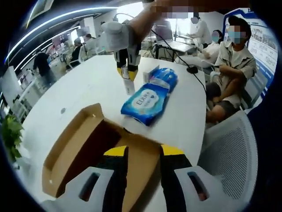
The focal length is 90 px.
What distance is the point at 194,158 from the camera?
212 millimetres

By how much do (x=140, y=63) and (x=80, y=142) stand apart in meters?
0.596

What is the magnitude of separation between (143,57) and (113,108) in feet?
1.823

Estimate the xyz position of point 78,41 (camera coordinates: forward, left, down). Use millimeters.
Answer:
(1506, 1674, -1632)

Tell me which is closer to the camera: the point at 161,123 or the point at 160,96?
the point at 161,123

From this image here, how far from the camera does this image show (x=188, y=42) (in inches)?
56.23

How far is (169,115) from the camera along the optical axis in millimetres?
323

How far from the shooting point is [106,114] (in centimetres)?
33.2

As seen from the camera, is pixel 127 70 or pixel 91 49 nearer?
pixel 127 70

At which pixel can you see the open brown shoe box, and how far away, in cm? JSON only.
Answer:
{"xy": [83, 148], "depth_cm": 16.4}

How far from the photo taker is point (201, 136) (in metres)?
0.258

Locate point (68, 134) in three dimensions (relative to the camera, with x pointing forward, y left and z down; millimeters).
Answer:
(239, 271, 106)

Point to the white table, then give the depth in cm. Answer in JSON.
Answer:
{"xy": [79, 93], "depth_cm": 43.3}

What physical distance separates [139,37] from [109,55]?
0.824 meters

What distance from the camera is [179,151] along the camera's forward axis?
0.083 metres

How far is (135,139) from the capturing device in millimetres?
212

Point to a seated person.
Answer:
(233,66)

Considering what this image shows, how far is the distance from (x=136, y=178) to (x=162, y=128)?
175 mm

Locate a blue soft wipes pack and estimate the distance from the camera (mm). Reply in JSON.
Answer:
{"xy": [150, 95], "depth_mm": 343}

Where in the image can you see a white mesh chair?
(229, 154)

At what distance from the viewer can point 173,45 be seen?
2.172 ft

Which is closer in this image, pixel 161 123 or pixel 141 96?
pixel 161 123

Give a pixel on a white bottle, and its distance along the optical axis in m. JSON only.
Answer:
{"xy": [129, 85], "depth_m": 0.321}
